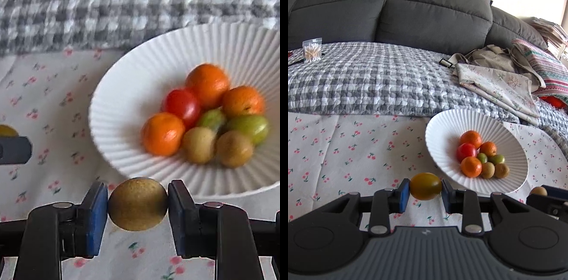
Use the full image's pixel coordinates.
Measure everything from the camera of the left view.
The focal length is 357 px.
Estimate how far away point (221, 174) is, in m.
0.252
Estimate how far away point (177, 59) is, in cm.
36.5
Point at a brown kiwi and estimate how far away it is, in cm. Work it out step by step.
Location: (137, 202)
Edge pixels: (137, 177), (137, 231)
Size in pixels = 231 - 177 = 54 px
Physical size: about 2.0 cm
Distance = focal length * physical size / size in pixels = 357 * 2.0 / 54 = 13.2 cm
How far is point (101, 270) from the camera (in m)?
0.238
